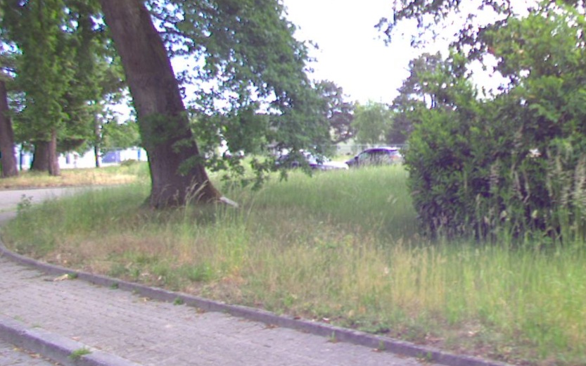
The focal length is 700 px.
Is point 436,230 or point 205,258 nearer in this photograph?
point 205,258

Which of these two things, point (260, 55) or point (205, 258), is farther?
point (260, 55)

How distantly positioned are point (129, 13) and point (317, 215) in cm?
531

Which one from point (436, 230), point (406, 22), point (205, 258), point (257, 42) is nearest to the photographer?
point (205, 258)

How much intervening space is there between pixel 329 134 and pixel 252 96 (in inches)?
111

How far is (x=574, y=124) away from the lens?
341 inches

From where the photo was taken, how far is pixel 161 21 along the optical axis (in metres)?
13.8

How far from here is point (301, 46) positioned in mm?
15516

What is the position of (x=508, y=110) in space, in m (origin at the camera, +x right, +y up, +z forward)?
(2.99, 0.98, 9.41)

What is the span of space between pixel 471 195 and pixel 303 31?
21.9ft

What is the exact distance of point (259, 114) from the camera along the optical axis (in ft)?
39.5

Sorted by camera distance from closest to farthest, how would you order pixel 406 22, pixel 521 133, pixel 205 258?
pixel 205 258, pixel 521 133, pixel 406 22

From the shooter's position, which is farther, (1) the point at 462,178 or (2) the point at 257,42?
(2) the point at 257,42

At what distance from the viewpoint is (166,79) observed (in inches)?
595

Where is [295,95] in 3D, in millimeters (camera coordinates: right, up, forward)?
(74, 1631, 13552)

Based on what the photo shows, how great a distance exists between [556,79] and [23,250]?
25.8 feet

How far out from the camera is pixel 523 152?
33.0ft

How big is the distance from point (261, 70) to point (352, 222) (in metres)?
3.30

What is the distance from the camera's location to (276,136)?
1286 centimetres

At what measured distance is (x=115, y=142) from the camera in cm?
5860

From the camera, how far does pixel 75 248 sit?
1047 centimetres

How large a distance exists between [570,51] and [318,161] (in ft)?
17.5

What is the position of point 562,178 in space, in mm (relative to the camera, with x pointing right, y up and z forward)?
(3550, 53, 8853)
